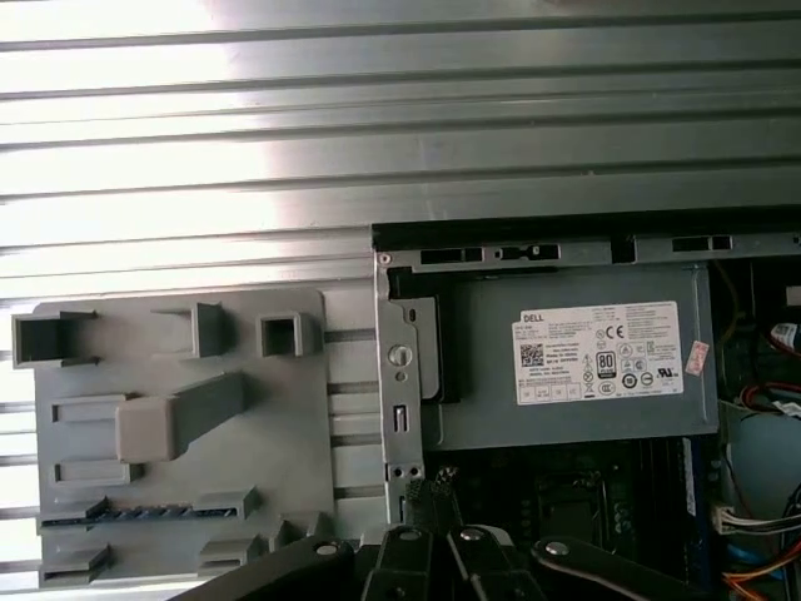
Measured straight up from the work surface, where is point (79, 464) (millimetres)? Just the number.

16

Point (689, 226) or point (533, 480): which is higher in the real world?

point (689, 226)

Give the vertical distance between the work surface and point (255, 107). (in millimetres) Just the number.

0

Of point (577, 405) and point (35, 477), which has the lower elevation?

point (35, 477)

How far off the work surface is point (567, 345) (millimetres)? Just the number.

157

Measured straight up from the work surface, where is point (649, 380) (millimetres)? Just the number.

156

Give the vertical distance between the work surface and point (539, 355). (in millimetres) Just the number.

157

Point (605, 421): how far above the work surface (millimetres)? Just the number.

156

